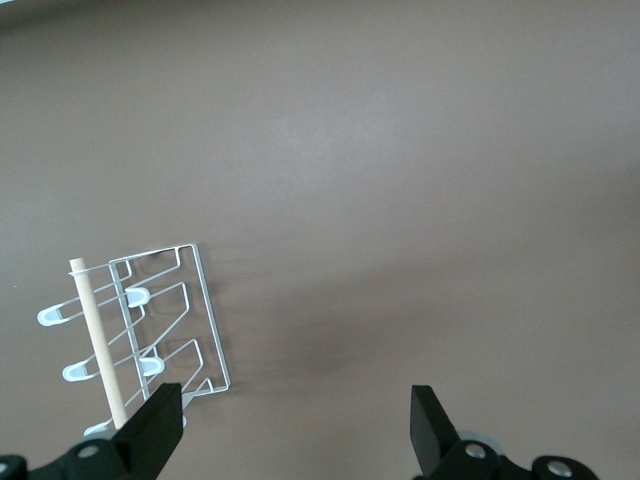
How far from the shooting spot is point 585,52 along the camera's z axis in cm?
50.9

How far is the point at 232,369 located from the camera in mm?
586

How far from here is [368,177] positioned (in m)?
0.541

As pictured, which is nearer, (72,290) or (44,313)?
(44,313)

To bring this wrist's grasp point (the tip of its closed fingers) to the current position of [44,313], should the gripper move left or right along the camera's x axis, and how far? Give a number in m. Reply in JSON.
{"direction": "left", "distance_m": 0.303}

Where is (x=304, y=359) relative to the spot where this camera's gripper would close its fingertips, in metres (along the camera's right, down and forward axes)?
(-0.018, 0.110, 0.415)

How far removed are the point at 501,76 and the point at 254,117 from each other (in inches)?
13.37

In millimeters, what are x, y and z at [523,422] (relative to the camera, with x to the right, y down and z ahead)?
(300, 267, 575)

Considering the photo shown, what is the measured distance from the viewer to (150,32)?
52.9 cm

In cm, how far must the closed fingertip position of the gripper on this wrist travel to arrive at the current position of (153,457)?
5.9

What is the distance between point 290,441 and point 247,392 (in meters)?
0.103

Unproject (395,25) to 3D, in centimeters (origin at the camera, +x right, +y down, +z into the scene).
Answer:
(9.7, -29.3, 51.5)

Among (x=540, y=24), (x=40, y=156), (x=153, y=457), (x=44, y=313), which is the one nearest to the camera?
(x=153, y=457)

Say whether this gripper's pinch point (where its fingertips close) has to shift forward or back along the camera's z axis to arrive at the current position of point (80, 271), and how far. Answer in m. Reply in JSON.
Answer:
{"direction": "forward", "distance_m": 0.238}

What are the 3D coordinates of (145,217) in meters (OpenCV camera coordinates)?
(-0.259, -0.039, 0.562)

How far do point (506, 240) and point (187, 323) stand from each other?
480 millimetres

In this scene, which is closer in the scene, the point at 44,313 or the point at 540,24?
the point at 44,313

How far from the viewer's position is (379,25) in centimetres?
51.6

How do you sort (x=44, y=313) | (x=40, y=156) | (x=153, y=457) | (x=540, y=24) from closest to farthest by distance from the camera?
(x=153, y=457) < (x=44, y=313) < (x=540, y=24) < (x=40, y=156)

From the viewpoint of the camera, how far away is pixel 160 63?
1.753 ft

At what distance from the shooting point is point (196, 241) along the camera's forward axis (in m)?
0.564

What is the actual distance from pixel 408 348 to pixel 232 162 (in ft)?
1.215

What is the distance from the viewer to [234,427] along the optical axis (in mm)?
598

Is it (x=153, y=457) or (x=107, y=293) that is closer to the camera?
(x=153, y=457)

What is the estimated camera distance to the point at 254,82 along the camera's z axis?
532 millimetres

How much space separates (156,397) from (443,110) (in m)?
0.505

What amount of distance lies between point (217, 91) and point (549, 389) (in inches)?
25.34
